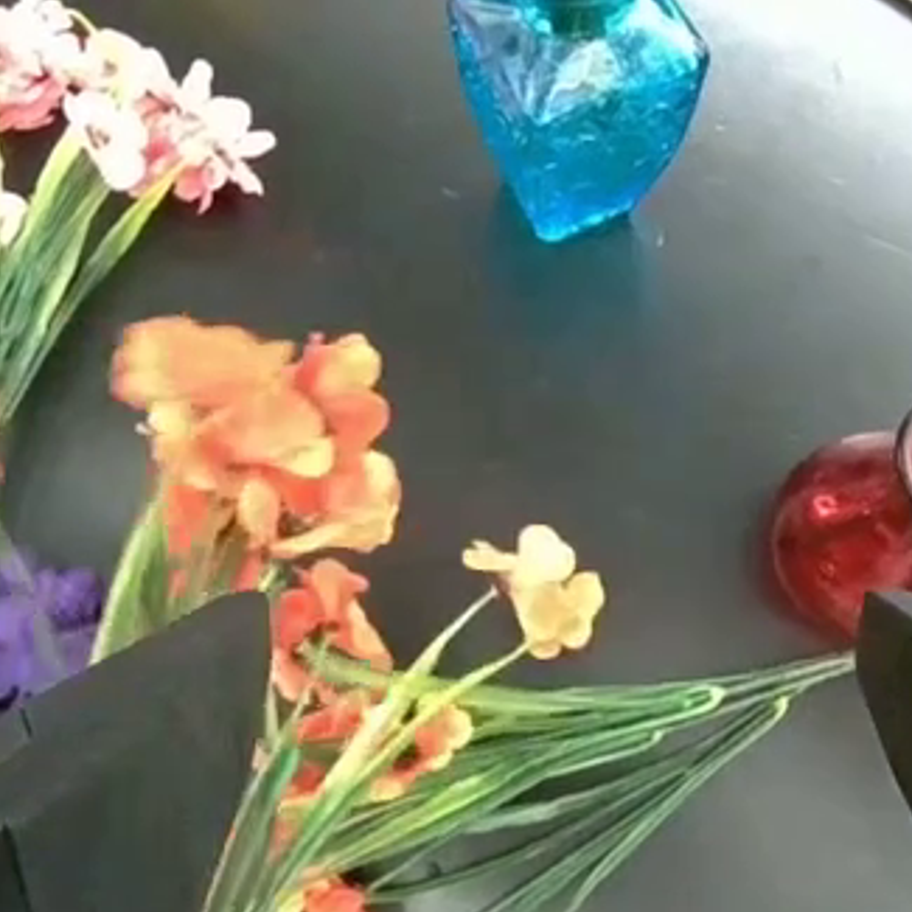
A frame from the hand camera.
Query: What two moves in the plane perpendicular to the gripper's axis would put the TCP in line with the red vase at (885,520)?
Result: 10.6 cm to the right, 5.3 cm down
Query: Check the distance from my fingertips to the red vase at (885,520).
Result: 20.0 cm
